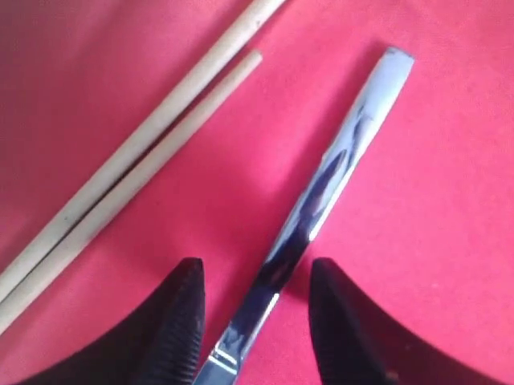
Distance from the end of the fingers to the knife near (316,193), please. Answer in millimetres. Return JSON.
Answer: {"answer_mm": 35}
